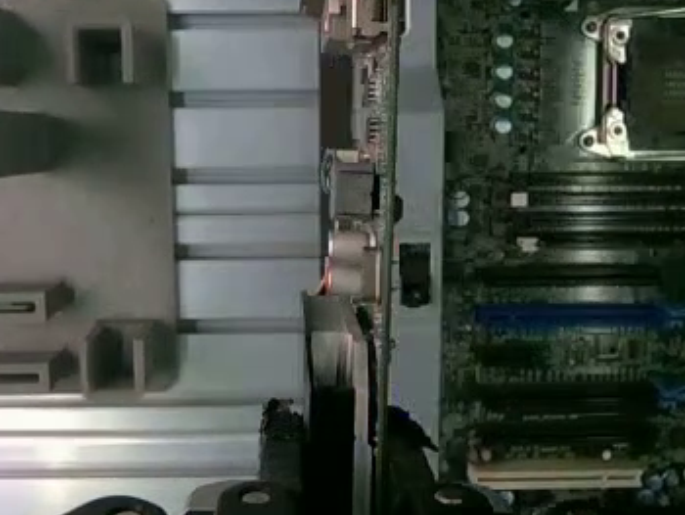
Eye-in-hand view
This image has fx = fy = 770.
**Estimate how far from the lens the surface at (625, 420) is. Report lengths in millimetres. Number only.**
410

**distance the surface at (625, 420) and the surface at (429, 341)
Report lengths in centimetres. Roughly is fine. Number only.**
21

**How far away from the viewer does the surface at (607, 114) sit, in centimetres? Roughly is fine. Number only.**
38

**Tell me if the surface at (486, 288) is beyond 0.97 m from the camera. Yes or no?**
no

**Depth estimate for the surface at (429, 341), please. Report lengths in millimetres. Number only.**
243

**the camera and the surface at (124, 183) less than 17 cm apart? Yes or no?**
no

